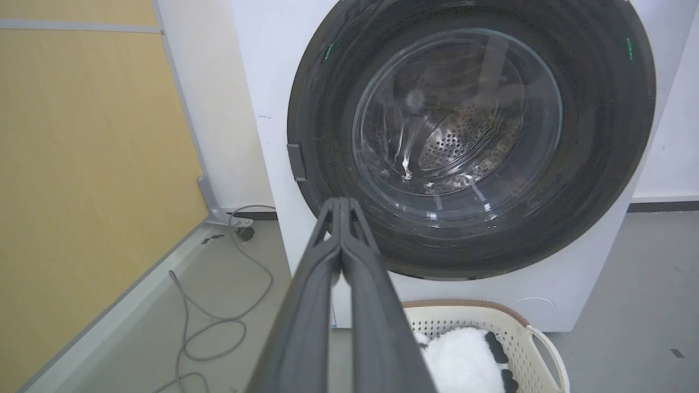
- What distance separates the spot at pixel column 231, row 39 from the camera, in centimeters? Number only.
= 90.8
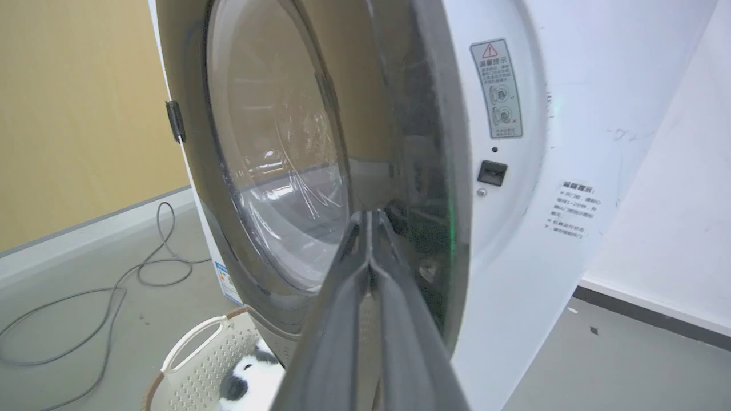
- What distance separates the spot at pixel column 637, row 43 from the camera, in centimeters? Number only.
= 16.9
